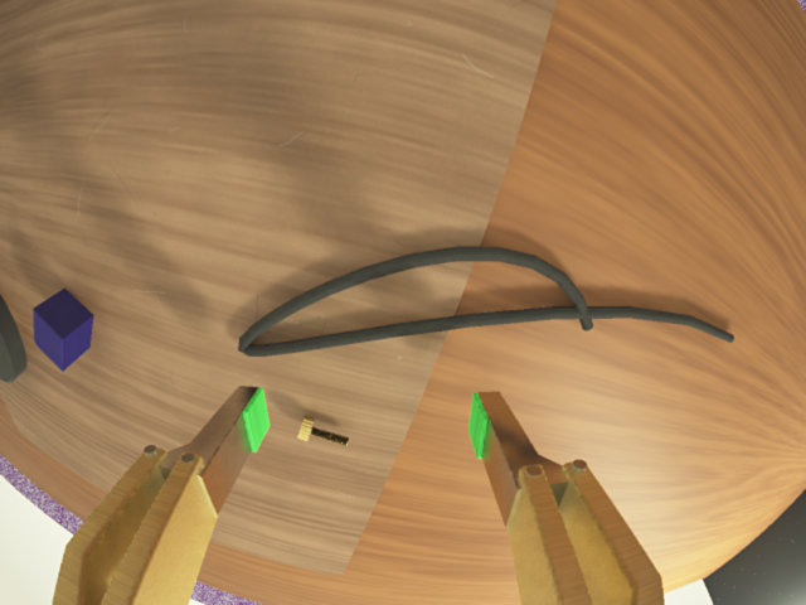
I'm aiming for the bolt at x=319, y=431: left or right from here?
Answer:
left
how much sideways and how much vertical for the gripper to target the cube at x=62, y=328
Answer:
16.2 centimeters to the left, then 3.4 centimeters up
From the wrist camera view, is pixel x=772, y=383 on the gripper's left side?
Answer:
nope
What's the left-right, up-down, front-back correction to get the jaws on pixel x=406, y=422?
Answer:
1.7 centimeters to the right, then 2.1 centimeters down, then 2.3 centimeters forward
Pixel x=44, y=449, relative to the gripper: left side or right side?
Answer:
left
